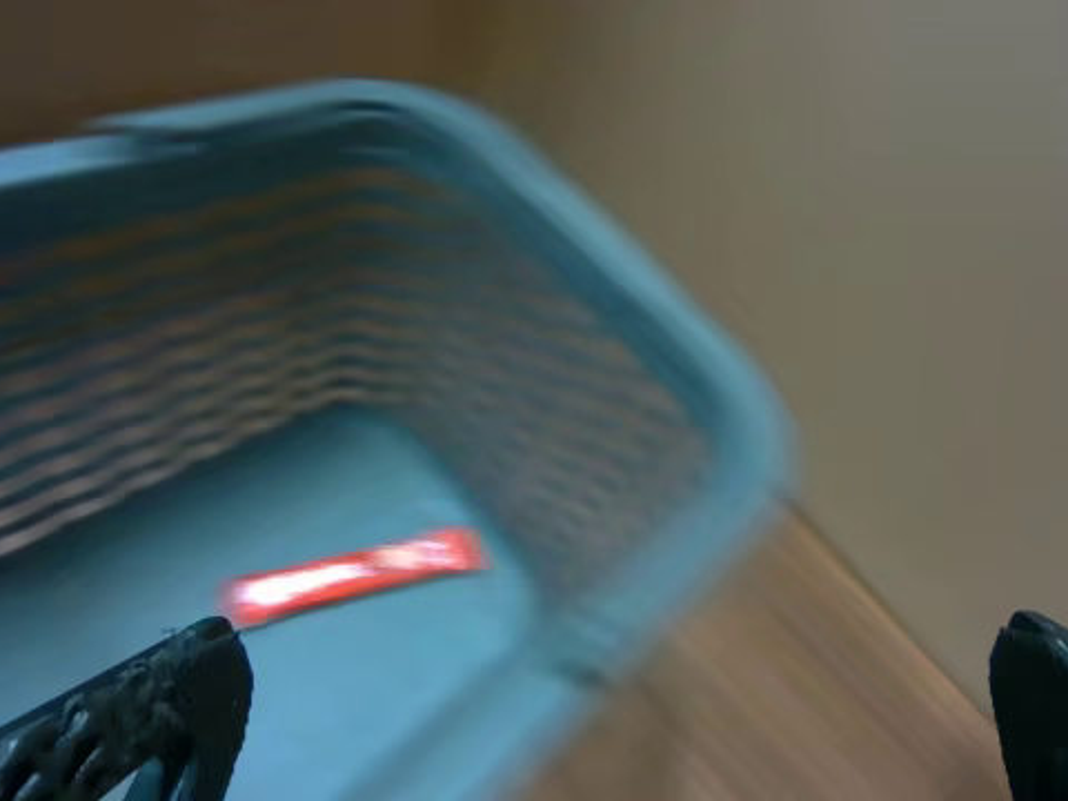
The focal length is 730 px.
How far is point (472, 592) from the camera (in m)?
0.49
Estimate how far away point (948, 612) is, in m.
0.62
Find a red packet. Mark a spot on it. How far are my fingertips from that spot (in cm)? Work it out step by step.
Where the fingertips would meet: at (618, 657), depth ≈ 9.5 cm
Red packet: at (263, 597), depth ≈ 44.5 cm
Forward = object depth - fingertip depth = 44.5 - 9.5 = 35.0 cm
Right of the fingertips ≈ -22.3 cm
Down from the fingertips ≈ 8.8 cm
Total distance = sqrt(forward^2 + right^2 + down^2) = sqrt(35.0^2 + (-22.3)^2 + 8.8^2) = 42.4 cm
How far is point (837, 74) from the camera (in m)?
0.50
